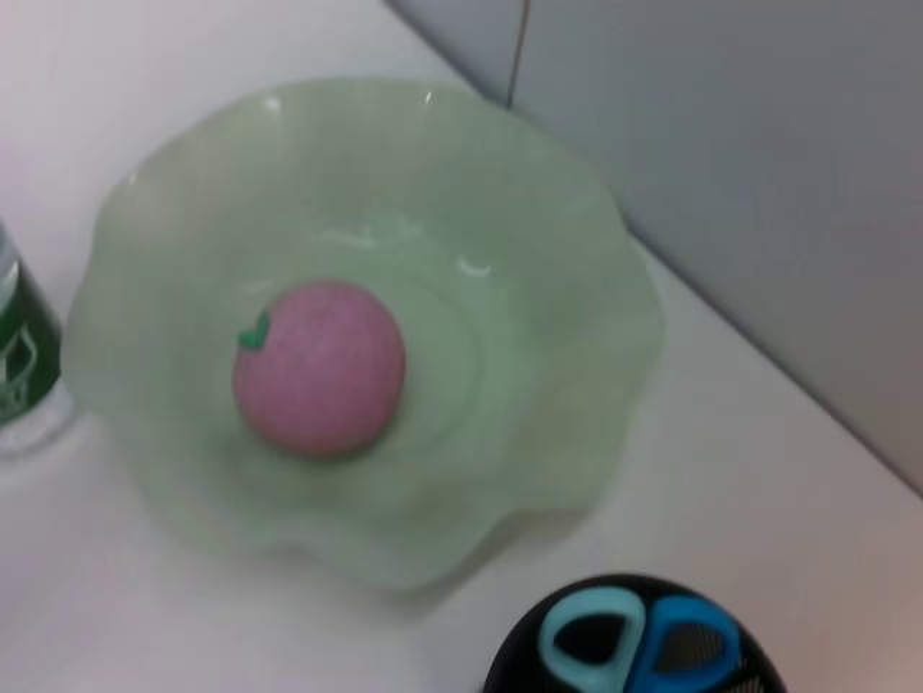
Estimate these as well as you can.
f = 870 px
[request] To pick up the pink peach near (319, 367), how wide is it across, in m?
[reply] About 0.062 metres.
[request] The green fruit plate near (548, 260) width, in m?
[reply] About 0.210 metres.
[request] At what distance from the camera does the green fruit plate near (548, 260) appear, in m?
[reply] About 0.376 metres.
